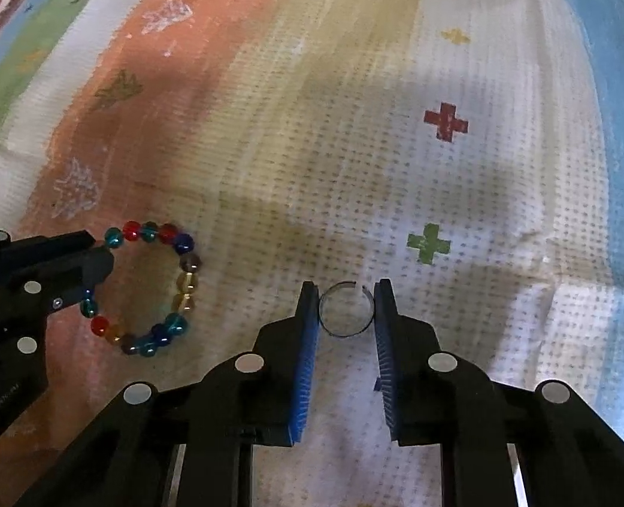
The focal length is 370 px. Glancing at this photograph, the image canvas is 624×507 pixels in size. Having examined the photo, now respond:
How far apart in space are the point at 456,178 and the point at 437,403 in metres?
0.100

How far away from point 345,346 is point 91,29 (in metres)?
0.288

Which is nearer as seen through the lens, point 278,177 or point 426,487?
point 426,487

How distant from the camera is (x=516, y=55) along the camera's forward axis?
153 millimetres

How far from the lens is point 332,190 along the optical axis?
0.148m

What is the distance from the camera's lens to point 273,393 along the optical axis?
0.254ft

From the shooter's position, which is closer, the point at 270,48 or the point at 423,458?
the point at 423,458

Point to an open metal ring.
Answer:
[345,309]

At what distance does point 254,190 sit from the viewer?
0.505ft

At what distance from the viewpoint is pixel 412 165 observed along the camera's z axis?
0.146 m

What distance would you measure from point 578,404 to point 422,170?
11.1cm

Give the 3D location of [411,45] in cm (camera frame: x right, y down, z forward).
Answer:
(5.0, -10.7, 16.3)

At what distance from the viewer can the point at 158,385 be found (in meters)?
0.143

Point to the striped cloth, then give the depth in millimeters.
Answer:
(473, 55), 157 millimeters

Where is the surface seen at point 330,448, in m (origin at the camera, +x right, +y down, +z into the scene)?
(0.005, 0.074, 0.126)

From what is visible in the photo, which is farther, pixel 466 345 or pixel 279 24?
pixel 279 24

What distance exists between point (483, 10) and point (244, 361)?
0.219m

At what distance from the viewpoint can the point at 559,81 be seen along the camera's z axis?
146 millimetres

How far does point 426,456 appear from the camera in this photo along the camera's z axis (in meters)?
0.119
